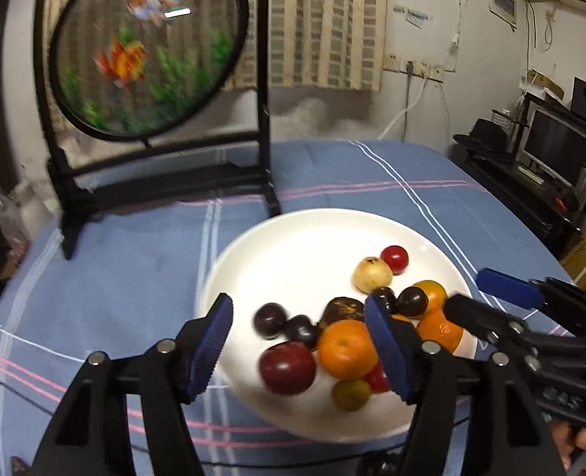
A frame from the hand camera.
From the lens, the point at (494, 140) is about 31.8 inches away.
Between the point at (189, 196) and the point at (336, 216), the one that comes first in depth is the point at (336, 216).
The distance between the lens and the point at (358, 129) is 39.4 inches.
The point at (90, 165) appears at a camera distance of 11.2 inches.
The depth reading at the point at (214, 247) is 12.0 inches.
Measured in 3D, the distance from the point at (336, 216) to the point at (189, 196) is 9.5 inches.
